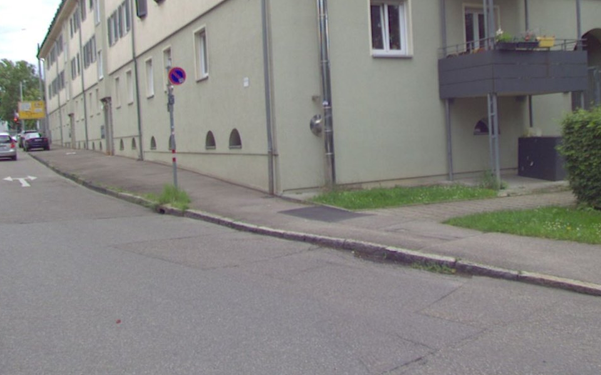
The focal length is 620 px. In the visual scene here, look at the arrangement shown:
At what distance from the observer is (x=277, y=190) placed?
45.7 ft

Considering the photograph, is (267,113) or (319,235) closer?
(319,235)

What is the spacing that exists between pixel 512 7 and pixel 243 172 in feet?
27.7

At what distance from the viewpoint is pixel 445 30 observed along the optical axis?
15388 millimetres

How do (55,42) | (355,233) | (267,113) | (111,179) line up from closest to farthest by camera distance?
(355,233), (267,113), (111,179), (55,42)

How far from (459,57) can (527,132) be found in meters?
2.73

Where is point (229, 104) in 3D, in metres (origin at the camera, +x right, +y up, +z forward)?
(-1.84, 2.13, 16.19)

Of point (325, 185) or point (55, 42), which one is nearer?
point (325, 185)

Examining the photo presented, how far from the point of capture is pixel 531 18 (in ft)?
55.4

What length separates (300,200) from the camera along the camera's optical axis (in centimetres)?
1333

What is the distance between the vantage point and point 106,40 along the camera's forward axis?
31.6 metres

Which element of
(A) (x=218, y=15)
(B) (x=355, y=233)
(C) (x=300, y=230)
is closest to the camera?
(B) (x=355, y=233)

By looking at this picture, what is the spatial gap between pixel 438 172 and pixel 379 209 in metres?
3.91

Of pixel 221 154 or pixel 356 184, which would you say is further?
pixel 221 154

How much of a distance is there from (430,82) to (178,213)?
22.9ft

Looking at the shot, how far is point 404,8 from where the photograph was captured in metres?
15.2

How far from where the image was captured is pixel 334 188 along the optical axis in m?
13.8

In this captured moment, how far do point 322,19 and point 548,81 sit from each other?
18.5 feet

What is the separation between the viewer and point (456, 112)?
52.0 ft

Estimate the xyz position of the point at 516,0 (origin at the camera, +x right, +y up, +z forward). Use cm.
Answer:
(591, 495, 1673)

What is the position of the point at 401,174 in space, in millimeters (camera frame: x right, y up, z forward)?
(2452, 326, 15161)

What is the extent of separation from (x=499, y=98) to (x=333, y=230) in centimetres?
853

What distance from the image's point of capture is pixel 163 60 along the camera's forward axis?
866 inches
